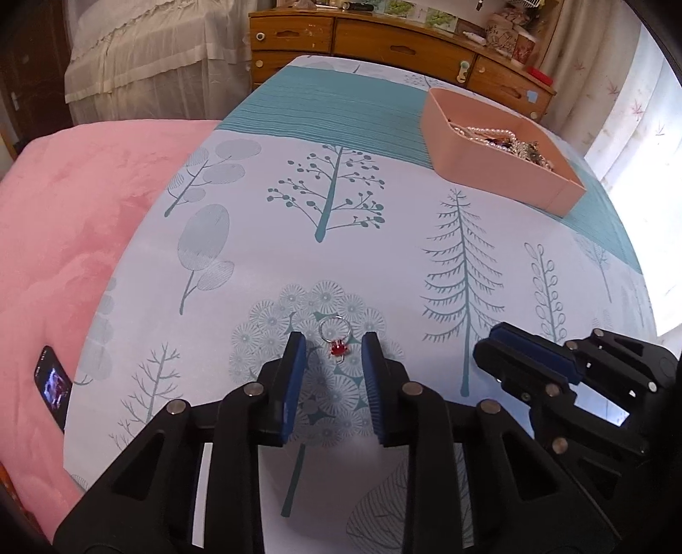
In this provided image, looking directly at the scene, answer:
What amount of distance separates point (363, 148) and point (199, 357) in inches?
8.12

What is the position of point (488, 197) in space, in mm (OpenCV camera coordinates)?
(140, -65, 203)

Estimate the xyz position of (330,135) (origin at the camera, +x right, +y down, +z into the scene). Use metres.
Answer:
(-0.004, -0.123, 0.221)

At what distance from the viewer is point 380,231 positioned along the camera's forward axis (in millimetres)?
169

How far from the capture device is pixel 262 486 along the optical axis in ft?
0.293

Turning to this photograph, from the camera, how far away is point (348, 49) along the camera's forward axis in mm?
702

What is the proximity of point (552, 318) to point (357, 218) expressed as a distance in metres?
0.169

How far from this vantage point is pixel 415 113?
10.67 inches

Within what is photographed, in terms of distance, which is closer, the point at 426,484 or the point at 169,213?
the point at 426,484

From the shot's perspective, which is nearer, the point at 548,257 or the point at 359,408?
the point at 359,408

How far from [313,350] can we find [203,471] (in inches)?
3.44

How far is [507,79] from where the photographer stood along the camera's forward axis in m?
0.604

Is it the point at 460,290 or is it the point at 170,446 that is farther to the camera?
the point at 460,290

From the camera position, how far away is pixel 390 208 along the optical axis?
17.9 cm

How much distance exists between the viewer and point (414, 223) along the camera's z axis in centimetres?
17.5

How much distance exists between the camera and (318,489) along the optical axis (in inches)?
3.63

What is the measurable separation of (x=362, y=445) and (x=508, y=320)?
120 mm

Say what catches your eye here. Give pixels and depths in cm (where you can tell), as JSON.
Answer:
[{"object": "bedsheet", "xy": [383, 255], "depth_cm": 15.9}, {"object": "red-stoned ring", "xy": [336, 338]}, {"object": "tray", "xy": [481, 168], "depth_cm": 18.5}]
